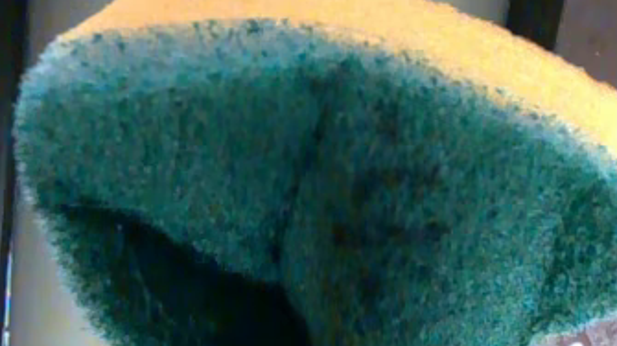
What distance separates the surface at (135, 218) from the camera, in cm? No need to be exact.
approx. 7 centimetres

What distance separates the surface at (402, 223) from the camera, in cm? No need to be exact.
approx. 6 centimetres

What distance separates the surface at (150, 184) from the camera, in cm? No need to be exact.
approx. 7 centimetres

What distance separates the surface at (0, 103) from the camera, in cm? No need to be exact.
approx. 22 centimetres

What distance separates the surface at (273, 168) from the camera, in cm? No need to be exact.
approx. 6 centimetres

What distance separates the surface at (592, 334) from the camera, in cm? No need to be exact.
approx. 25 centimetres

